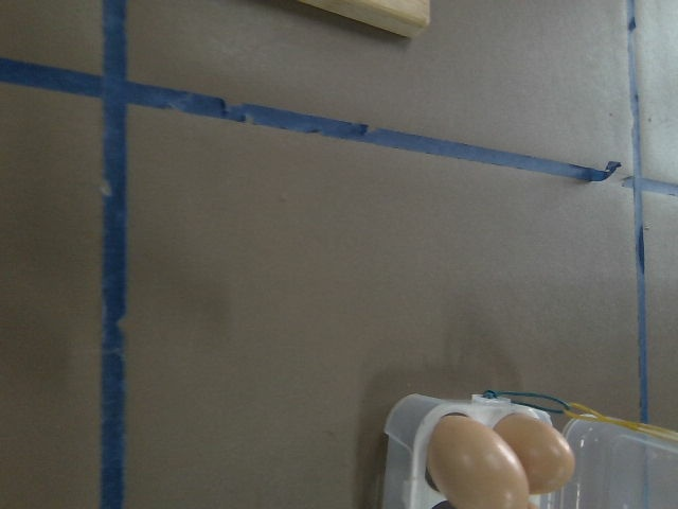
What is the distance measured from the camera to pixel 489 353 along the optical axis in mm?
324

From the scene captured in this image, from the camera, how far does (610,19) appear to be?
1.362ft

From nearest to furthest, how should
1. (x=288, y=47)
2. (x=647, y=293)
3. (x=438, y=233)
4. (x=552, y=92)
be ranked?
(x=288, y=47) < (x=438, y=233) < (x=552, y=92) < (x=647, y=293)

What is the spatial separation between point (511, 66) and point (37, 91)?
0.293 m

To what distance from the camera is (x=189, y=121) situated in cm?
23.3

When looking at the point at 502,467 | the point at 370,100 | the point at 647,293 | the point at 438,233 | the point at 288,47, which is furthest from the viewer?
the point at 647,293

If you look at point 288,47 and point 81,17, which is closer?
point 81,17

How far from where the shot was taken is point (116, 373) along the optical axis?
0.699 feet

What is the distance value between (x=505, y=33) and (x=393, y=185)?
0.154 m

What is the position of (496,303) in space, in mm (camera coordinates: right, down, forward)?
(105, 31, 329)

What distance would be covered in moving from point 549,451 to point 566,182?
0.666 feet

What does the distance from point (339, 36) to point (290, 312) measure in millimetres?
156

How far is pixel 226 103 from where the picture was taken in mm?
243

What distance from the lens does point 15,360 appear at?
0.195m

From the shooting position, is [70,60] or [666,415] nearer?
[70,60]

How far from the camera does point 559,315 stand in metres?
0.362

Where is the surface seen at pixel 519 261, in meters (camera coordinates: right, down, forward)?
(0.125, 0.003, 0.343)

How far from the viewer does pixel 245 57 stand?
9.78 inches

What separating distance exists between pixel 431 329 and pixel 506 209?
10.4 cm

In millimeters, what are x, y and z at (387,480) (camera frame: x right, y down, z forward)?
(27, 125, 276)

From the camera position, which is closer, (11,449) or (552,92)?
(11,449)

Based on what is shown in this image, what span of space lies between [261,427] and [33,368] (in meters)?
0.104

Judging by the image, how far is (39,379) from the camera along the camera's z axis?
7.83 inches
